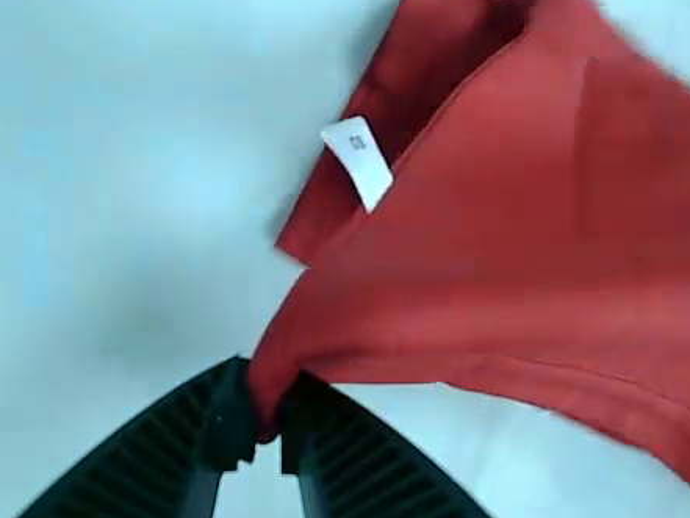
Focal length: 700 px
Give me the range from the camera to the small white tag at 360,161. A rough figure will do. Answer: Looking through the camera, the small white tag at 360,161 is about 22 centimetres away.
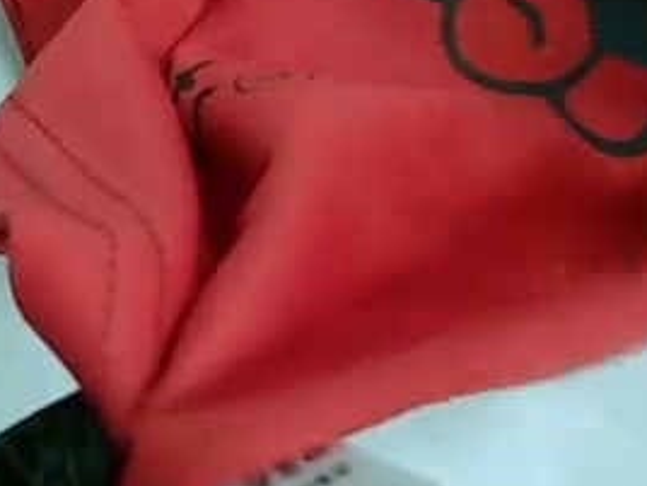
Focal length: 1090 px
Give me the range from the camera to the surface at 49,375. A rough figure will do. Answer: Looking through the camera, the surface at 49,375 is about 22 centimetres away.
